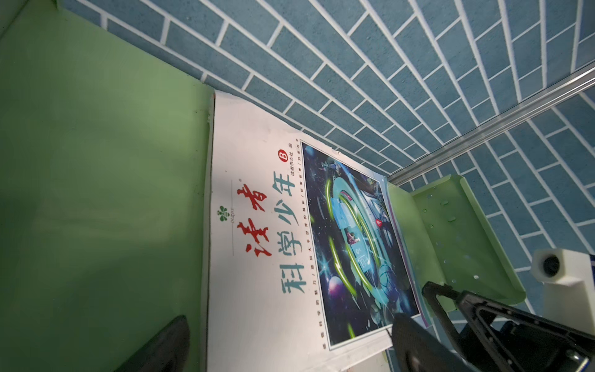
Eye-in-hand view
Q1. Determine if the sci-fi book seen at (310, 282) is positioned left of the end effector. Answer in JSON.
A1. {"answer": false}

